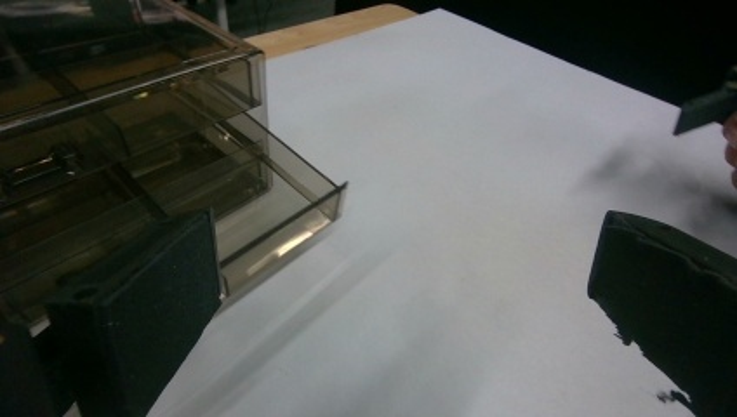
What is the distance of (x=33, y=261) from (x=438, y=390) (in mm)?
203

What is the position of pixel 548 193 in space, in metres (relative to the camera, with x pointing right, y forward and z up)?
(0.152, 0.318, 0.013)

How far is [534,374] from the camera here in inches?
8.24

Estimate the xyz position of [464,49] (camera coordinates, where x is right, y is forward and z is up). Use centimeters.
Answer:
(12.7, 49.7, 21.1)

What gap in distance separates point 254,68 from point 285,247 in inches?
3.94

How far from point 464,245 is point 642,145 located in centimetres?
26.6

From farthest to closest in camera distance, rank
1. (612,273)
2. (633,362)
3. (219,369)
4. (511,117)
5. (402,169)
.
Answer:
(511,117) > (402,169) > (633,362) > (219,369) > (612,273)

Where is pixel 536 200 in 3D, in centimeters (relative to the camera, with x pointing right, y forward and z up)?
(13.8, 31.0, 0.7)

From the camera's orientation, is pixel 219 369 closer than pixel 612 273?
No

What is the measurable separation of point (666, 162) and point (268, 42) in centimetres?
47.2

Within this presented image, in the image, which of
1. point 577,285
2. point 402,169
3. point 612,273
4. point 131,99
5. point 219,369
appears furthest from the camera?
point 402,169

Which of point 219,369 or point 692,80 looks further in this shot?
point 692,80

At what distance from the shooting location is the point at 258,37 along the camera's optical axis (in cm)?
49.5

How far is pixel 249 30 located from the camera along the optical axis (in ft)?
5.855

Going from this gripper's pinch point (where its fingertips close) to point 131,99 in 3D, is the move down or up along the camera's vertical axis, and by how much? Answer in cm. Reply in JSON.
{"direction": "up", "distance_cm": 5.6}

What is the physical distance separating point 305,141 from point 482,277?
0.180 meters

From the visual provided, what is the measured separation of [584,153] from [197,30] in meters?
0.347

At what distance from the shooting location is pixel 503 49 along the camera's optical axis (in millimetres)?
510

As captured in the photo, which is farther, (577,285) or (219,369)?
(577,285)

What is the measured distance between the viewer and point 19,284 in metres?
0.169

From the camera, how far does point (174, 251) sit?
0.230ft

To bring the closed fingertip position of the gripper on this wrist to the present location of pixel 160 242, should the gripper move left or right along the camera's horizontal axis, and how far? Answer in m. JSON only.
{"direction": "left", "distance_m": 0.048}

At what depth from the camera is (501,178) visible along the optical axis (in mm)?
324

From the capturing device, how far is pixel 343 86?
1.299ft

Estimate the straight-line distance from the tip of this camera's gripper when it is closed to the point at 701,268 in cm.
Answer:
6.9

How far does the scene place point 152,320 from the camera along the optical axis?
6.4 cm

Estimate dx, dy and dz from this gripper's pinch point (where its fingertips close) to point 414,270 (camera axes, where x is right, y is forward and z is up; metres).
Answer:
(0.020, 0.133, -0.032)
